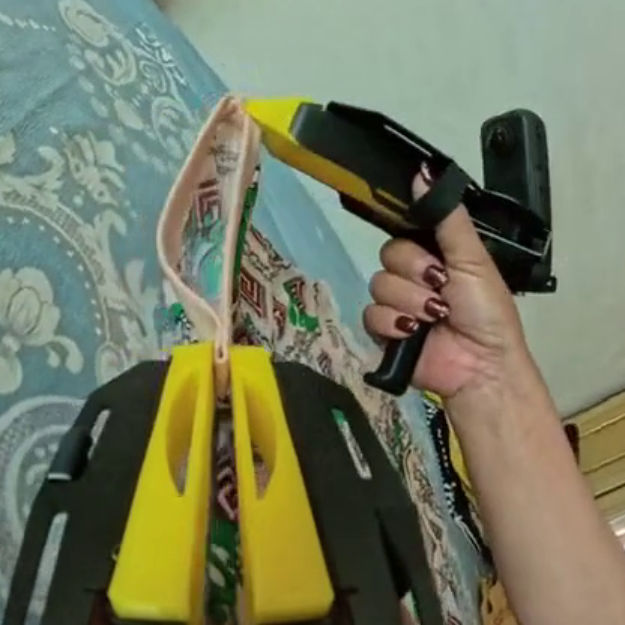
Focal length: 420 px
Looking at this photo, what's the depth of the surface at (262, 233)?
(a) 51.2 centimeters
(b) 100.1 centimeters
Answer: a
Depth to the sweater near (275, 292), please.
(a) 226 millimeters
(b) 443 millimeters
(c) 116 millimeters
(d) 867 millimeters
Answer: b
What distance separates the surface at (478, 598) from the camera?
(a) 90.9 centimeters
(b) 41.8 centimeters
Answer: a
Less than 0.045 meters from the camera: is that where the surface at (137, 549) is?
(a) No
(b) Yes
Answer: a
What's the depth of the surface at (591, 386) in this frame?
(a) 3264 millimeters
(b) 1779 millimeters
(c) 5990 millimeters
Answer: b
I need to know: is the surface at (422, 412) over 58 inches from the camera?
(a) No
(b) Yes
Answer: a
